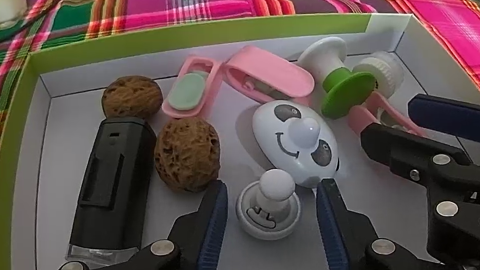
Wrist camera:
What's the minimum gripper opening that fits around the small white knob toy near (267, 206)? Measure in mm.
25 millimeters

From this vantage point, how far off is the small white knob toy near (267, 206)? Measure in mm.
109 millimeters

